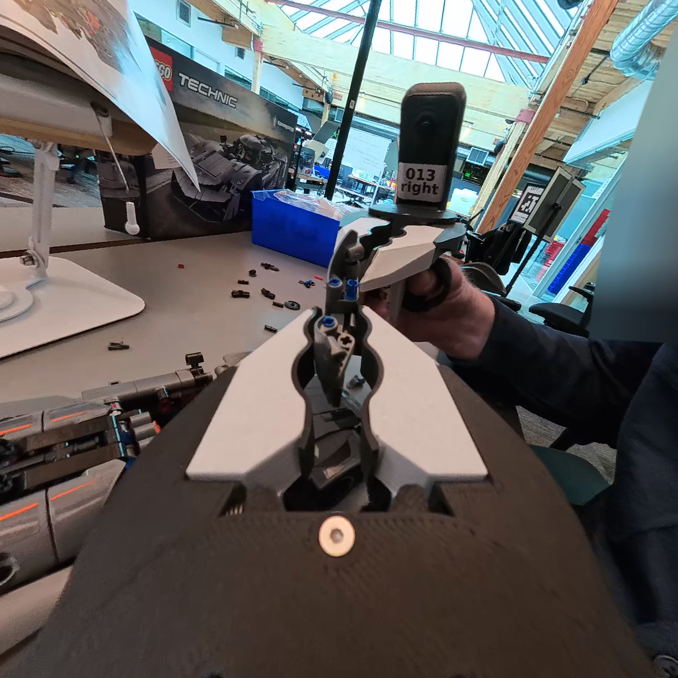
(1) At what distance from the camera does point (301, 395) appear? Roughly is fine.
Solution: 0.08m.
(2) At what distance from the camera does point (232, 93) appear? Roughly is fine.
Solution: 0.50m.
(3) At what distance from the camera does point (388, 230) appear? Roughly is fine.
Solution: 0.20m.
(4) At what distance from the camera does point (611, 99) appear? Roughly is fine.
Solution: 4.55m.
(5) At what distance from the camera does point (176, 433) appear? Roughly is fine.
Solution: 0.07m.
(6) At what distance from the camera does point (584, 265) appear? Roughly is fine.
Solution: 3.49m.
